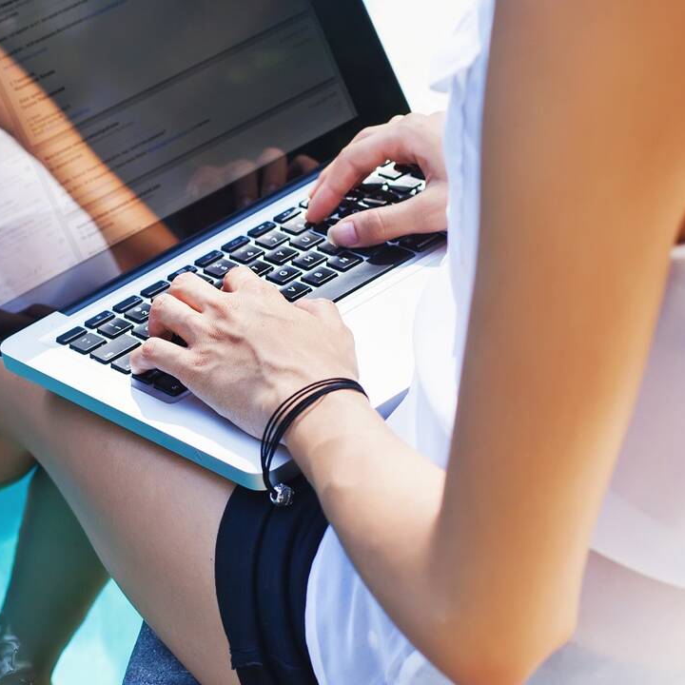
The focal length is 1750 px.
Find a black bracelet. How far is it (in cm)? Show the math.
Position in the image: (285, 424)
Edges: (262, 480), (325, 379)
Apparent span = sqrt((325 - 262)^2 + (480 - 379)^2) = 119 px
True span ≈ 6.5 cm
Depth = focal length * true span / apparent span = 1750 * 6.5 / 119 = 95.6 cm
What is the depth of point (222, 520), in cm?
102.1
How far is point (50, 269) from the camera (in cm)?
112.4
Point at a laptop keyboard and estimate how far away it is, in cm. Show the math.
Position in the image: (268, 260)
Edges: (79, 351), (422, 186)
Apparent span = sqrt((422 - 79)^2 + (351 - 186)^2) = 381 px
True span ≈ 24.9 cm
Depth = focal length * true span / apparent span = 1750 * 24.9 / 381 = 114.4 cm
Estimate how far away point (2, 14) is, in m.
1.116
